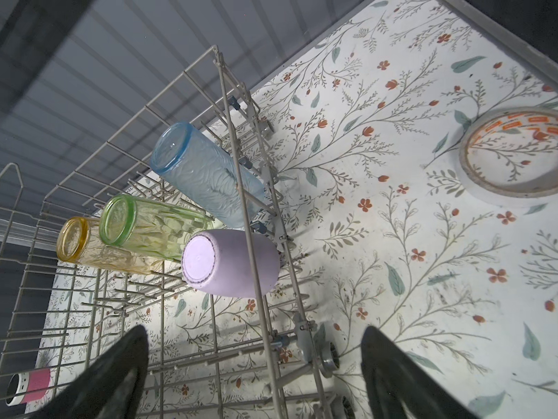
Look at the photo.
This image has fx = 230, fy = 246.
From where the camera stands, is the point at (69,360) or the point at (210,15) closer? the point at (210,15)
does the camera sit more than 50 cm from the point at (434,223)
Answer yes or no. no
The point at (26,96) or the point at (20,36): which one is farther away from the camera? the point at (26,96)
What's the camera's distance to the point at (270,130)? 40.7 cm
